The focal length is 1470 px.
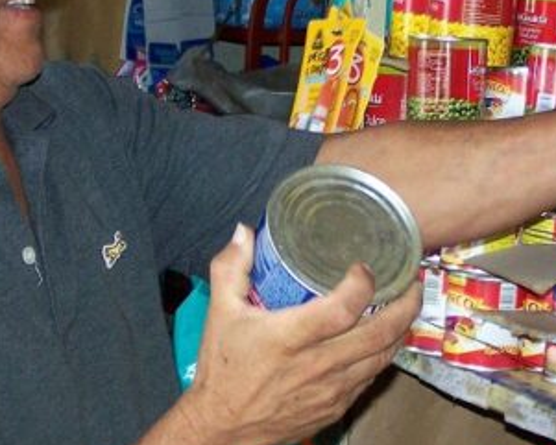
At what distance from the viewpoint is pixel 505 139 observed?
1.88 meters

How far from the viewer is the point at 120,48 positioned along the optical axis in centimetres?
458

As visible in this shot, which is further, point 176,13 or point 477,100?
point 176,13

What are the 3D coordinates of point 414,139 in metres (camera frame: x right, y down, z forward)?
(0.18, -0.11, 1.95)

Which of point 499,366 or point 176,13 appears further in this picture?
point 176,13

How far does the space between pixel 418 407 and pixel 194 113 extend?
0.57 m

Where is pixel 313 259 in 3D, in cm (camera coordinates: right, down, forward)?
(3, 4, 141)

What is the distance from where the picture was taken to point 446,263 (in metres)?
1.98

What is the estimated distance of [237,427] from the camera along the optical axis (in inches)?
57.2

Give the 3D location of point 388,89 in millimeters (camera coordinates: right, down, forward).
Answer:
(163, -196, 2156)

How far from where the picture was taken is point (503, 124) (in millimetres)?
1897

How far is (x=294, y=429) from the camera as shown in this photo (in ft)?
4.88

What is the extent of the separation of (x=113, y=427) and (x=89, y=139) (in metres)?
0.40

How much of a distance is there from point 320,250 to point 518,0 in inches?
30.6

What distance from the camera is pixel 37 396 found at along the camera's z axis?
5.68 ft

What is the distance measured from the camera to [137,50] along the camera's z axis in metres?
4.52

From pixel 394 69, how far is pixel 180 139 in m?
0.33

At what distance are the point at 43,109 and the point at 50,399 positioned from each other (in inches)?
16.6

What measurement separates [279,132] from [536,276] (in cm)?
45

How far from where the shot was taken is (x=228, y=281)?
4.58 feet
